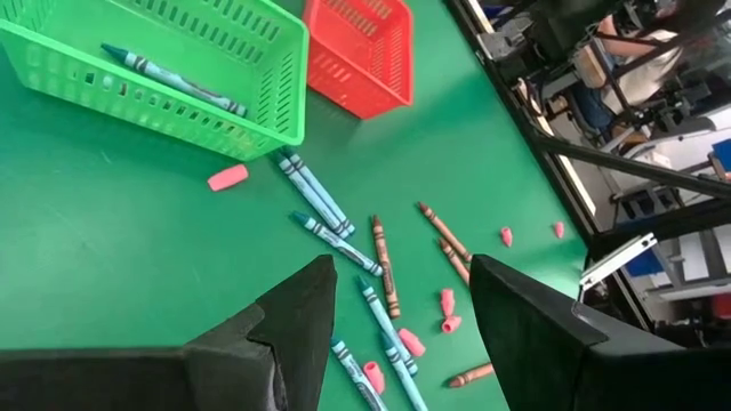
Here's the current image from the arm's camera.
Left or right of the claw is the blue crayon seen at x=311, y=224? Left.
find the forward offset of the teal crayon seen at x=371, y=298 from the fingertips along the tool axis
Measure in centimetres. 16.2 cm.
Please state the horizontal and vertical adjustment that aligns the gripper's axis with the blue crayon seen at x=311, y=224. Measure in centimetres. Left 5.5 cm and down 5.3 cm.
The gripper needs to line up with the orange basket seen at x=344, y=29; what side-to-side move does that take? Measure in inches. Left 1.6 in.
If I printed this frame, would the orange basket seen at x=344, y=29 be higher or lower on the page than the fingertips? Higher.
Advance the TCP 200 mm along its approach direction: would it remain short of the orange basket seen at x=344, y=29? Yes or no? Yes.
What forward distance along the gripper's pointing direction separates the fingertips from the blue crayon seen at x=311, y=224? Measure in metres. 0.167 m.
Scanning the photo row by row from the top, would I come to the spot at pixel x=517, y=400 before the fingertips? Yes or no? No.
